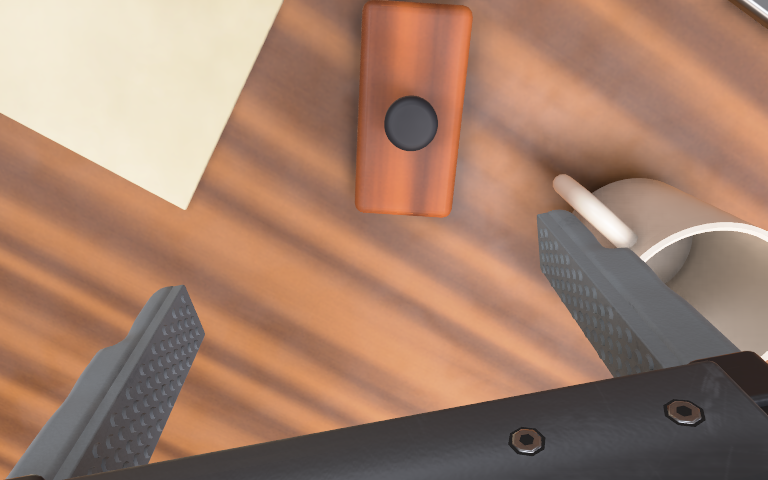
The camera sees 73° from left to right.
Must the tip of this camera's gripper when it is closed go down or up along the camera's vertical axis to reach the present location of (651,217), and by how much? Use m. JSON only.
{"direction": "up", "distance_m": 0.023}

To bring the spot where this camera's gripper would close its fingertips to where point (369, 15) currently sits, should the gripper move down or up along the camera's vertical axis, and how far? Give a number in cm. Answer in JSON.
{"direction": "up", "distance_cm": 13.1}

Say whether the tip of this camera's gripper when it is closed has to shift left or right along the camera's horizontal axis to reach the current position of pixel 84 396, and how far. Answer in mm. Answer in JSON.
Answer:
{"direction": "left", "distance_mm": 62}

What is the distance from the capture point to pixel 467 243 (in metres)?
0.344

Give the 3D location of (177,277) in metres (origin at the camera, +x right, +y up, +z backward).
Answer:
(-0.144, -0.026, -0.359)

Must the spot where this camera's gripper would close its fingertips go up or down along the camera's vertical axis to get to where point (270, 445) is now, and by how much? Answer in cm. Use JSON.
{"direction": "down", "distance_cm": 1.9}

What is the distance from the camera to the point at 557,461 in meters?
0.065

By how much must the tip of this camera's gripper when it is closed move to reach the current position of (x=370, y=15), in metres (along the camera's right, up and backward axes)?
(-0.001, 0.131, -0.110)

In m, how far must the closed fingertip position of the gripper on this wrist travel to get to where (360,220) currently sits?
0.178

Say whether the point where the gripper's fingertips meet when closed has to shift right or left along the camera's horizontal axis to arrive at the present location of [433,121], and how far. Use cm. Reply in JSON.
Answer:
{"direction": "right", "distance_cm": 3.1}

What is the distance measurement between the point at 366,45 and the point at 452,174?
87 millimetres

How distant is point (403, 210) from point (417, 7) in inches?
4.43

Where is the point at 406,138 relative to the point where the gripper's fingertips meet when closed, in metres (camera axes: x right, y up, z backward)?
(0.018, 0.064, -0.102)

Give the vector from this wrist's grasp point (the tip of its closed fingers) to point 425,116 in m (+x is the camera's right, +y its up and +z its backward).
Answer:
(0.027, 0.074, -0.098)

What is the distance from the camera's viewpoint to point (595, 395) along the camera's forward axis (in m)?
0.073

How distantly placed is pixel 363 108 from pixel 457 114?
0.175 ft

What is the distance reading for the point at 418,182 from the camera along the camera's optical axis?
306mm

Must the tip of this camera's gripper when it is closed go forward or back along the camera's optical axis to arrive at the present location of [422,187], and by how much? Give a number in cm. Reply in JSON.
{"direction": "forward", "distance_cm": 14.2}

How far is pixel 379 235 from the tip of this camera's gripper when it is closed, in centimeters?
18.0

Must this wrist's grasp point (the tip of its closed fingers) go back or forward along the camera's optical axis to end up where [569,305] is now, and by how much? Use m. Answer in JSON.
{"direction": "back", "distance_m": 0.022}
